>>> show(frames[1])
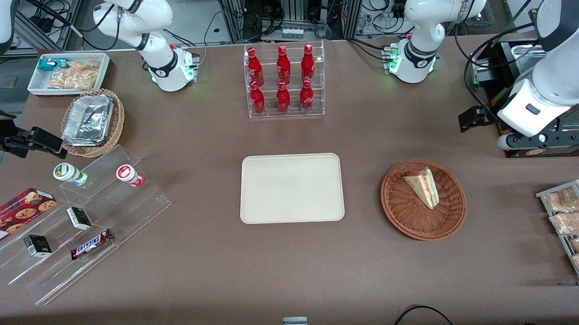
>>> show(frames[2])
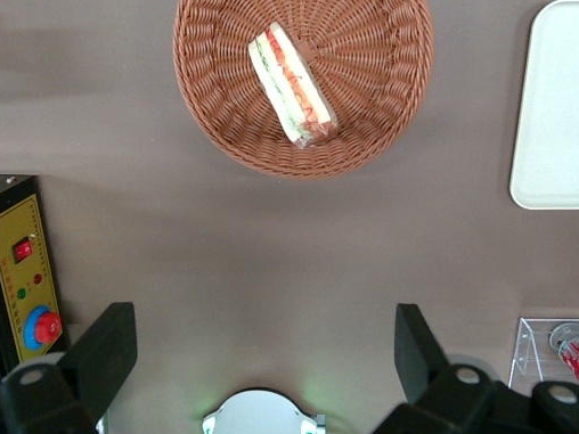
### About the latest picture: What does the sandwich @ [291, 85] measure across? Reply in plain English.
0.05 metres or so.

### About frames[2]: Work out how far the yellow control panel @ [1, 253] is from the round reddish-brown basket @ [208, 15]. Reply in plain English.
They're about 0.38 metres apart.

